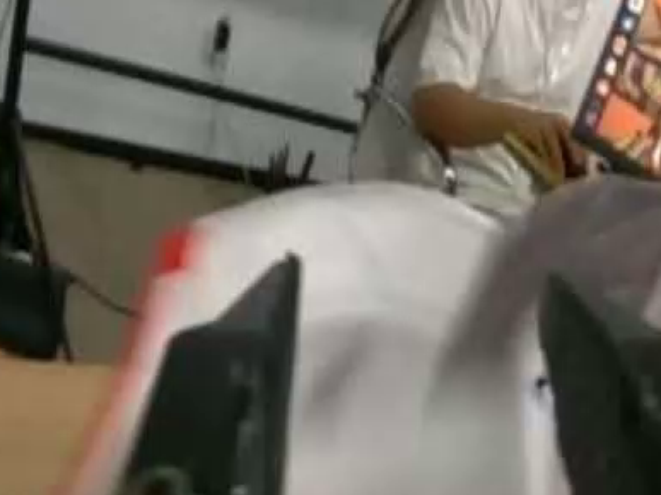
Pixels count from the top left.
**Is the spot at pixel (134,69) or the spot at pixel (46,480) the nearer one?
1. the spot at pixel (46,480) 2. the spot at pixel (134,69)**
1.

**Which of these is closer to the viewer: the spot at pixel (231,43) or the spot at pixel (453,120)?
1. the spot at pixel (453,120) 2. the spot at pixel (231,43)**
1.

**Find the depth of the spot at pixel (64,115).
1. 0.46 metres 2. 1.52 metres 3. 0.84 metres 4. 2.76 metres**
4.

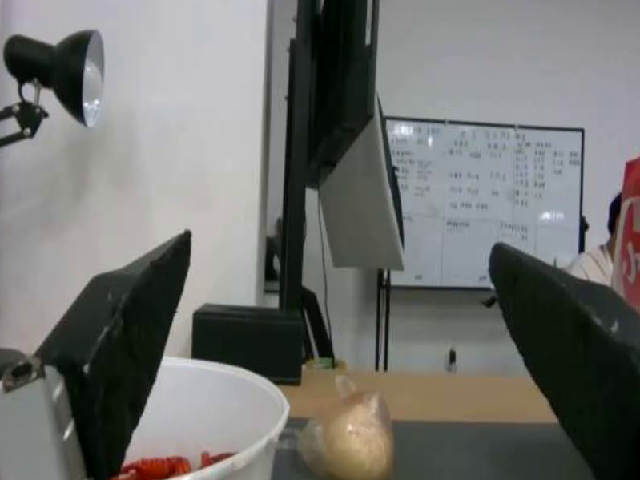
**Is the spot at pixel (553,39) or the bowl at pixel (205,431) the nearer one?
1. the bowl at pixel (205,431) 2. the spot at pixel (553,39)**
1.

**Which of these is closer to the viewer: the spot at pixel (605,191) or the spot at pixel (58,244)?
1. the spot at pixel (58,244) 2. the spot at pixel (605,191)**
1.

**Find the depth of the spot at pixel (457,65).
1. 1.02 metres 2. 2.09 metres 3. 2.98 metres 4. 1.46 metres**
3.

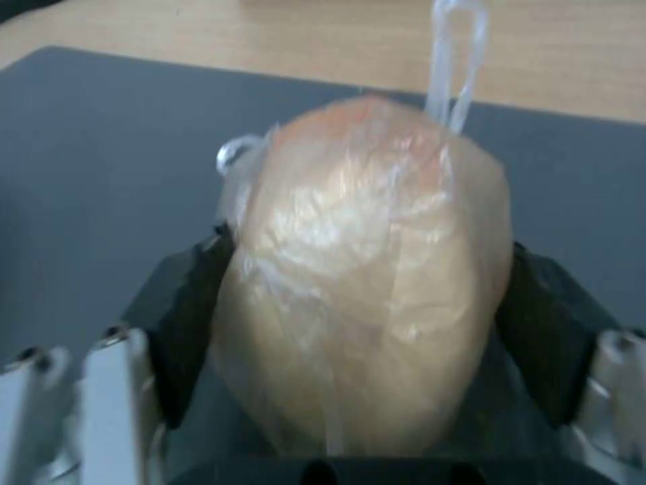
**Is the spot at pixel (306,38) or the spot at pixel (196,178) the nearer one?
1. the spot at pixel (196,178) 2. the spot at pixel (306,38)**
1.

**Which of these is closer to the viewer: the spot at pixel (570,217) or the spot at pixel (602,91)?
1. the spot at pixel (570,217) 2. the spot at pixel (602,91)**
1.

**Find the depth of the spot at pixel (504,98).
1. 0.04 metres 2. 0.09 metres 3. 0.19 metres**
3.

